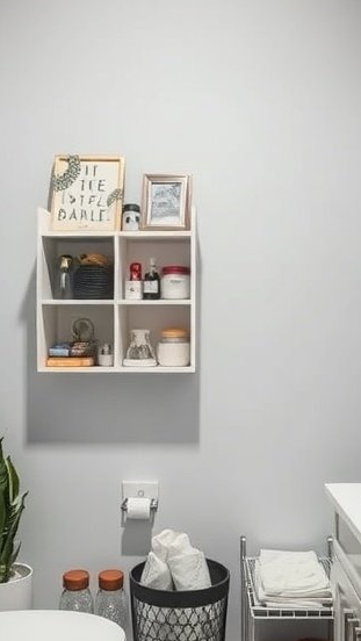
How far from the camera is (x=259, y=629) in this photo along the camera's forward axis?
271 centimetres

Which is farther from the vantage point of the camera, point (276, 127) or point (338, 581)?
point (276, 127)

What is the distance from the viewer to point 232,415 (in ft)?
9.02

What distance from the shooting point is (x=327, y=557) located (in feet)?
8.86

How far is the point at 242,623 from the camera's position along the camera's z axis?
2715 millimetres

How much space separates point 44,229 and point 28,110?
18.6 inches

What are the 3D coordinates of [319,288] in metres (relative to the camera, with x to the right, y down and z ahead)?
(0.49, -0.11, 2.74)

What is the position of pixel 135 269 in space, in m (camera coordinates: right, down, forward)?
(-0.15, -0.17, 2.64)

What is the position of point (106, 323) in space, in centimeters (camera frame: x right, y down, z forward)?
(-26, 1, 277)

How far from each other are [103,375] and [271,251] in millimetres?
730

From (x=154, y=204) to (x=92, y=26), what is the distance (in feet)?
2.25

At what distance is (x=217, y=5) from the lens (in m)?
2.78

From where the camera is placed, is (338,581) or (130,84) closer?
(338,581)

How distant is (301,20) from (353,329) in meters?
1.08

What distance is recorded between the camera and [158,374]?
276cm

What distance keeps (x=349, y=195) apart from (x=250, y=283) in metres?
0.46

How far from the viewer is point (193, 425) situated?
275 cm

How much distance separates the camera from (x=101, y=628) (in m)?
2.05

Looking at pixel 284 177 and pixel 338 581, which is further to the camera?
pixel 284 177

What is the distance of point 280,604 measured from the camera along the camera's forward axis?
7.86 ft

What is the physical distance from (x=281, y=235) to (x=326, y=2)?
2.66ft
